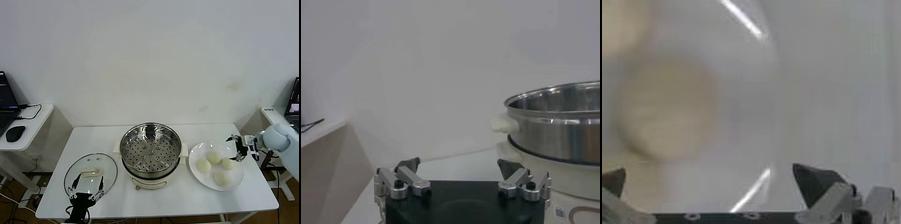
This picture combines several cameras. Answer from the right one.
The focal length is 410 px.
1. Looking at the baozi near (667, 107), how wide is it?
Maybe 8.4 centimetres.
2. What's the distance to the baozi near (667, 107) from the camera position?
That's 34.0 centimetres.
